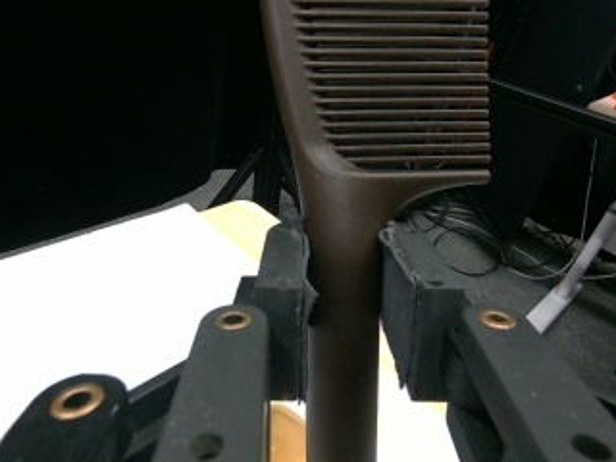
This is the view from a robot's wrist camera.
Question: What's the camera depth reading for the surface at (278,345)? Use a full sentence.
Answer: The distance between the lens and the surface at (278,345) is 0.072 m.

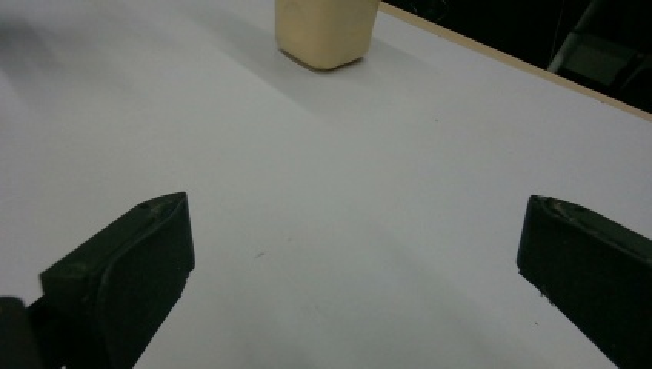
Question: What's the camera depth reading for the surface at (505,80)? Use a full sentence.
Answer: The distance between the lens and the surface at (505,80) is 0.364 m.

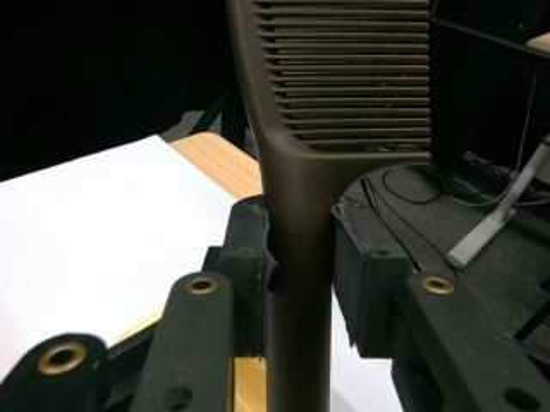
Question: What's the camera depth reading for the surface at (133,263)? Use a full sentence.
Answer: The distance between the lens and the surface at (133,263) is 0.354 m.

